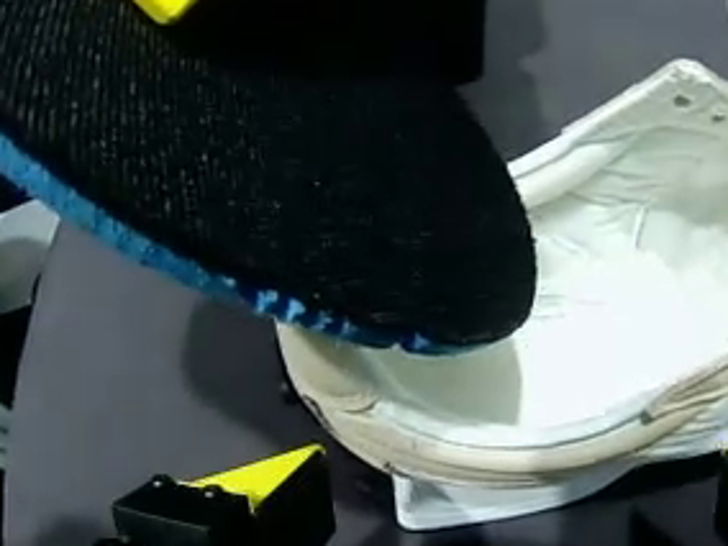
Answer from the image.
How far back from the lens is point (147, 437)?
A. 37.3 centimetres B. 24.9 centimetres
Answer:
B. 24.9 centimetres
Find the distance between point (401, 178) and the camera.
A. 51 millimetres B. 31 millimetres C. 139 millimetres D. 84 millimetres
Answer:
D. 84 millimetres
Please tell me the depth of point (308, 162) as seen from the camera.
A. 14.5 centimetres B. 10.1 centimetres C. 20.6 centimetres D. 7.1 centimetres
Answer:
D. 7.1 centimetres
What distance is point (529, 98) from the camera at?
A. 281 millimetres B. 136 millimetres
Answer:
A. 281 millimetres
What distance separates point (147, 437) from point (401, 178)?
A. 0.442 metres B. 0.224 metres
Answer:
B. 0.224 metres
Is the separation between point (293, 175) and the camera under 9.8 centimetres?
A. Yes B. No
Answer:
A. Yes
